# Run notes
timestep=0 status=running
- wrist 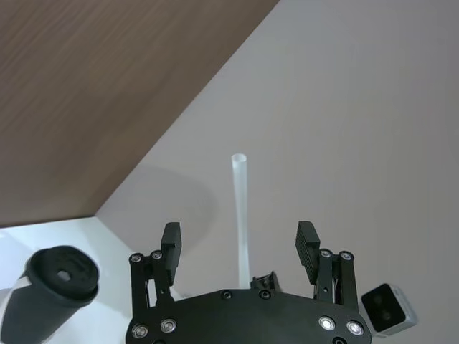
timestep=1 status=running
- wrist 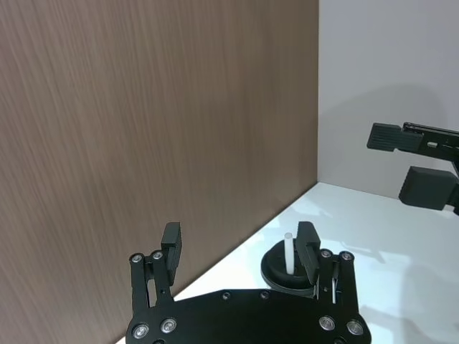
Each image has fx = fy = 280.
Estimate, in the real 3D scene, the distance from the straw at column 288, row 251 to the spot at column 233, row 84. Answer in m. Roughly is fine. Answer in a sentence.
distance from the straw at column 288, row 251 to the spot at column 233, row 84 is roughly 0.28 m
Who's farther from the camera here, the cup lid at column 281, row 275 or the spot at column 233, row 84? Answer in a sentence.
Of the two, the cup lid at column 281, row 275 and the spot at column 233, row 84, the farther is the spot at column 233, row 84.
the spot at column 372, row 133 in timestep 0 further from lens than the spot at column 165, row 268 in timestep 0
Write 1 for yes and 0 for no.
1
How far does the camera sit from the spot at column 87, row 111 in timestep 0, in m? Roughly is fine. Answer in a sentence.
The depth of the spot at column 87, row 111 in timestep 0 is 0.45 m.
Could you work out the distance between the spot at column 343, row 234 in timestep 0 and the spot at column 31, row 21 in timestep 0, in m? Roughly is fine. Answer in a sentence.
The actual distance between the spot at column 343, row 234 in timestep 0 and the spot at column 31, row 21 in timestep 0 is close to 0.72 m.
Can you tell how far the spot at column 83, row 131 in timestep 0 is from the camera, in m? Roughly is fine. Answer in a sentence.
By my estimate, the spot at column 83, row 131 in timestep 0 is 0.48 m from the camera.
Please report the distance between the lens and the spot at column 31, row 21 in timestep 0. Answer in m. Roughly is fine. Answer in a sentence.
By my estimate, the spot at column 31, row 21 in timestep 0 is 0.28 m from the camera.
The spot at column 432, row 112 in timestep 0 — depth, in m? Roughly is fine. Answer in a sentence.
Along the camera's viewing axis, the spot at column 432, row 112 in timestep 0 is 0.67 m out.
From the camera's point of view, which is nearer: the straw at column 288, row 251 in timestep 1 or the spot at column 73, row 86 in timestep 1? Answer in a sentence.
Comparing how far the straw at column 288, row 251 in timestep 1 and the spot at column 73, row 86 in timestep 1 are from the camera, the nearer is the spot at column 73, row 86 in timestep 1.
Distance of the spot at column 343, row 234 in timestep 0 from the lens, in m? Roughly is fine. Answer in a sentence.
The photo places the spot at column 343, row 234 in timestep 0 at a depth of 0.71 m.
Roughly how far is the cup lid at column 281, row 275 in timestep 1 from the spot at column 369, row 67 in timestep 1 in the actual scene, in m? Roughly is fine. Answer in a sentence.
Measured point to point, the cup lid at column 281, row 275 in timestep 1 and the spot at column 369, row 67 in timestep 1 are 0.49 m apart.
